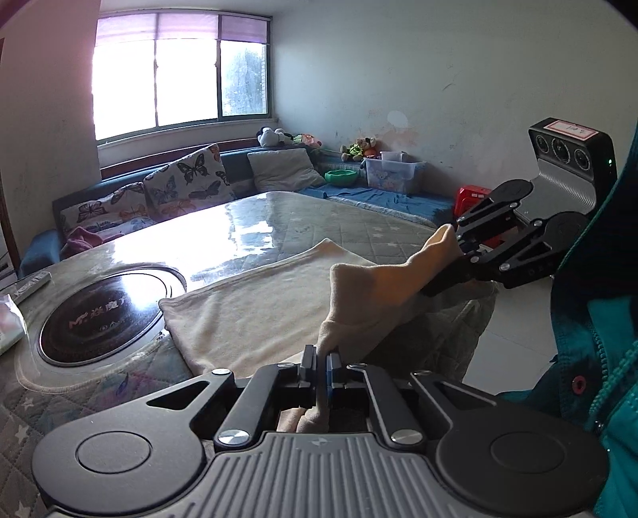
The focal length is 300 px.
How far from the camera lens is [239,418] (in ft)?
0.222

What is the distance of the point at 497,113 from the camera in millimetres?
1548

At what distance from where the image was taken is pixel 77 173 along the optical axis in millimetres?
1380

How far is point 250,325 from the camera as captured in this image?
12.31 inches

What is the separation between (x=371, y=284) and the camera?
0.185 m

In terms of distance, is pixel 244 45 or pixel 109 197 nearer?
pixel 109 197

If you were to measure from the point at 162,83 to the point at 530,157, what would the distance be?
3175 mm

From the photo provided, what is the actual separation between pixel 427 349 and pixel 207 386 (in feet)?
0.817

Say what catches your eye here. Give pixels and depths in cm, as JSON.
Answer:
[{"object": "cream garment", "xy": [255, 303], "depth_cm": 34.9}, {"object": "round black cooktop", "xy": [100, 315], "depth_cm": 33.6}]

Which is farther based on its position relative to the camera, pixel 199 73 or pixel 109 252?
pixel 199 73

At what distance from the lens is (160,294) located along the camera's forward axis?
0.384 metres

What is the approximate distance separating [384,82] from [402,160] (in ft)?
2.436

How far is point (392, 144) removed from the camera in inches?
88.75

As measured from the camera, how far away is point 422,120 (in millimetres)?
1978

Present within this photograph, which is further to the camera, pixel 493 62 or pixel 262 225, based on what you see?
pixel 493 62

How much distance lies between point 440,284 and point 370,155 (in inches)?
93.93

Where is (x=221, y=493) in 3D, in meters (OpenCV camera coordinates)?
(-0.018, 0.039, 0.042)

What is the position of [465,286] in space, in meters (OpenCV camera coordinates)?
(0.118, 0.005, 0.222)
